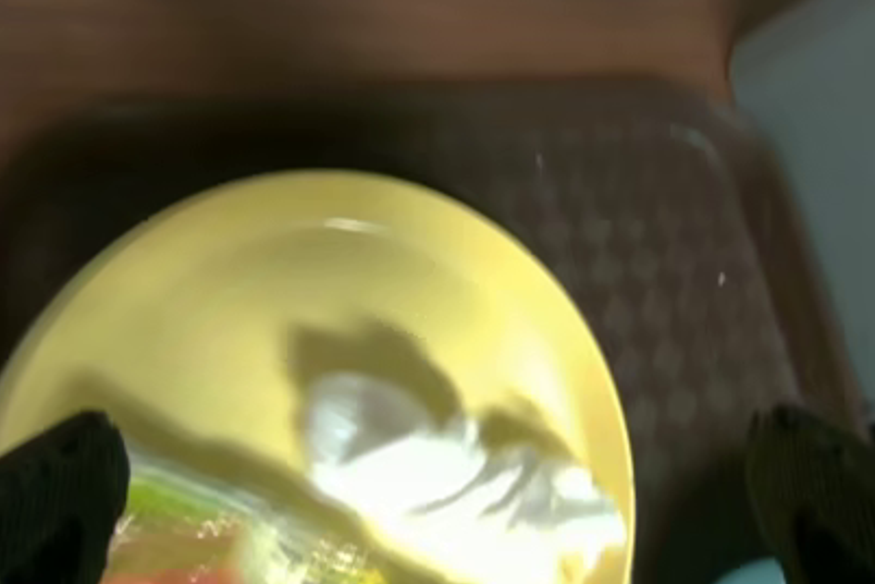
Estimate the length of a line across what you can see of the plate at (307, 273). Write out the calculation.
Physical size ≈ 16.8 cm
Edge pixels: (57, 300), (620, 404)
Apparent size = √((620 − 57)² + (404 − 300)²) = 573 px
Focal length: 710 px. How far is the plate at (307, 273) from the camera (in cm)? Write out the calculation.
Distance = focal length × physical size ÷ apparent size = 710 × 16.8 ÷ 573 = 20.8 cm
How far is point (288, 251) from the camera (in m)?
0.221
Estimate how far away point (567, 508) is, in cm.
21.5
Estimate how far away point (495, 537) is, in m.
0.209
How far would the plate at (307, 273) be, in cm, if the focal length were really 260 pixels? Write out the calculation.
Distance = focal length × physical size ÷ apparent size = 260 × 16.8 ÷ 573 = 7.6 cm
